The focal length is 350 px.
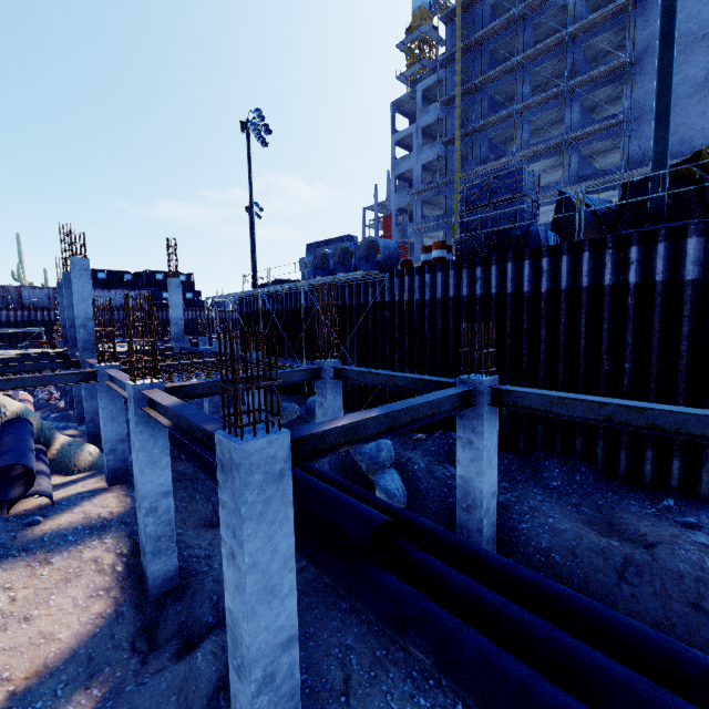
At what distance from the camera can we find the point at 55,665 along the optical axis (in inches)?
246

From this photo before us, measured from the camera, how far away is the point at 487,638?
15.0 ft

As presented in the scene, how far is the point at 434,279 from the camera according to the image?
12.9 meters

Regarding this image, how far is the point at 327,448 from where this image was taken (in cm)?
470

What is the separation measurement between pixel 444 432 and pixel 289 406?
6.89 m

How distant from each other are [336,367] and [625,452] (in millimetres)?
7835

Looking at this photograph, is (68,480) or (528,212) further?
(68,480)

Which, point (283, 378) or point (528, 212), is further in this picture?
point (528, 212)

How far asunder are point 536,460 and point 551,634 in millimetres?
6429

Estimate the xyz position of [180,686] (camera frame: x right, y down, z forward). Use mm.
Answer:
(-2880, 5477, 5852)

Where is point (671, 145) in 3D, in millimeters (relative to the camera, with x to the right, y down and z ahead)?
(22579, -14855, 25219)

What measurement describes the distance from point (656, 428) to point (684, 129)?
3165 centimetres

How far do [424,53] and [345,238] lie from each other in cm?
4801

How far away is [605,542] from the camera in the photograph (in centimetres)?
716

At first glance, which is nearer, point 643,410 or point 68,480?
point 643,410

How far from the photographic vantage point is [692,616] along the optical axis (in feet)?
18.9

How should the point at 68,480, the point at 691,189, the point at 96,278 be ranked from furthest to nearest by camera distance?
the point at 96,278 > the point at 68,480 > the point at 691,189

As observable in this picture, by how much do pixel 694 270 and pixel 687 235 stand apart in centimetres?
80

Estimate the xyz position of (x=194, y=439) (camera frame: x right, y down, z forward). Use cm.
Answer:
(-239, 127, 529)

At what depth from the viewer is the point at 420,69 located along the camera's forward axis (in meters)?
52.6

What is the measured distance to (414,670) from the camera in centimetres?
612

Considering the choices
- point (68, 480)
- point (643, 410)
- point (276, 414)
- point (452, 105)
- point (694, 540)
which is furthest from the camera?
point (452, 105)

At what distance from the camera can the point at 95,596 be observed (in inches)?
296
